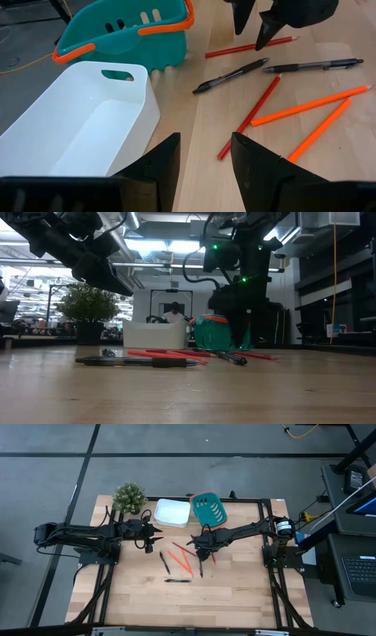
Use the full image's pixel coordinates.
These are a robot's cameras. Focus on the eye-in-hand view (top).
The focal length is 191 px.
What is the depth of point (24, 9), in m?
3.401
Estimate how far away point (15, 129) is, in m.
0.218
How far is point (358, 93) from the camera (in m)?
0.256
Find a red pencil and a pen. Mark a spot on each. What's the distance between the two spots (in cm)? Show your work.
Red pencil: pixel (250, 48), depth ≈ 35.2 cm
Pen: pixel (231, 75), depth ≈ 31.5 cm
Gap in the image plane ≈ 7.1 cm
Depth gap = 35.2 - 31.5 = 3.7 cm
Total distance = sqrt(gap in the image plane^2 + depth gap^2) = sqrt(7.1^2 + 3.7^2) = 8.0 cm
